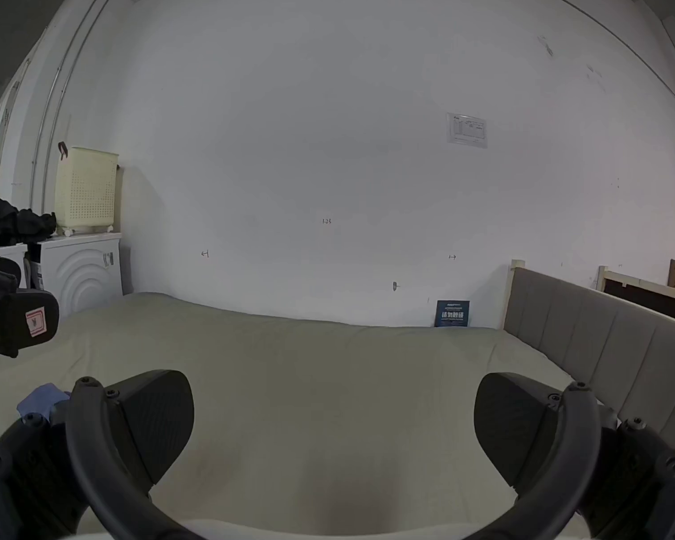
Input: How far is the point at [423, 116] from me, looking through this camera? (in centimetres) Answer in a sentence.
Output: The distance from the camera to the point at [423, 116] is 102.0 cm.
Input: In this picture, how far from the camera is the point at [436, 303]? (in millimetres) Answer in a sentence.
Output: The point at [436, 303] lies at roughly 1172 mm from the camera.
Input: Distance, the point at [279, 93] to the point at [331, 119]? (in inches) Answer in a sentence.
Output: The vector from the point at [279, 93] to the point at [331, 119] has a length of 12.3 in.
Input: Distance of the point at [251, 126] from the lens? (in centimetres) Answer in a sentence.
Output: The estimated depth of the point at [251, 126] from the camera is 107.7 cm.
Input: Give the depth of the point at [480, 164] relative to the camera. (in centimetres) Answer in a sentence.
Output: The point at [480, 164] sits 104.2 cm from the camera.
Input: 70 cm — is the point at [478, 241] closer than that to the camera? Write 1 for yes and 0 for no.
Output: 0
